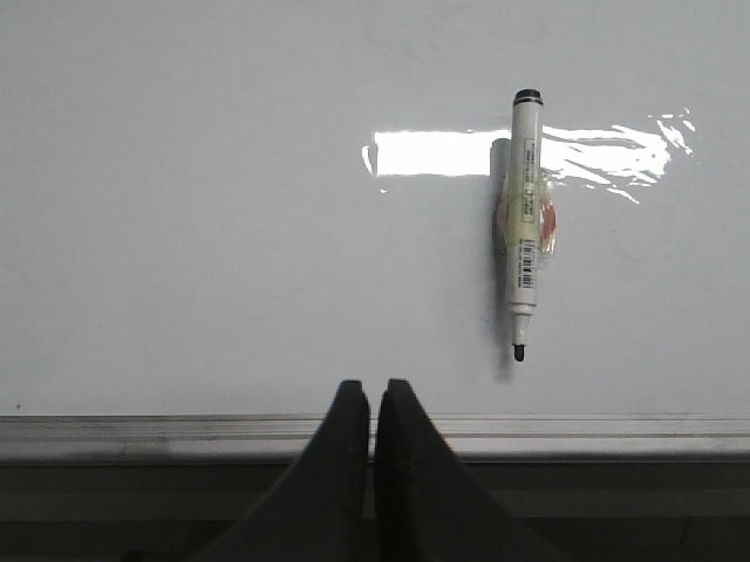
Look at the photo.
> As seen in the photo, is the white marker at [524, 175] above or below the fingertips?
Above.
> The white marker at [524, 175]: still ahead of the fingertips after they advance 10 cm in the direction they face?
Yes.
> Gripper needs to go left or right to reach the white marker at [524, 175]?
Right.
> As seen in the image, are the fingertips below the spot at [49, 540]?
No.
